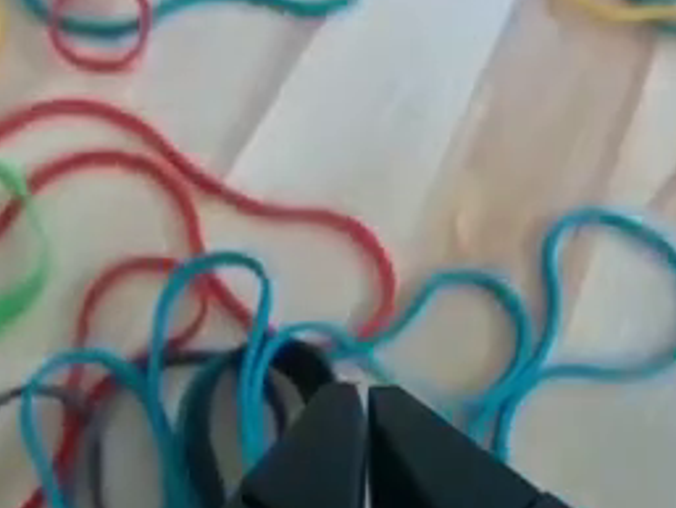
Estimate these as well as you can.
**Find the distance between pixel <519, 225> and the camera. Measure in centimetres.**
21.3 cm

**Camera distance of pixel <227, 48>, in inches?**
8.4 in

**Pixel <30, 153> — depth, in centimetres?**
18.6 cm

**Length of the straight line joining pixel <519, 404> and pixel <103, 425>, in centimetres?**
8.9 cm

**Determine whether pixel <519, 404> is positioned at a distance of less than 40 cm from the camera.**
yes

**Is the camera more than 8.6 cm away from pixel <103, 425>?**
yes

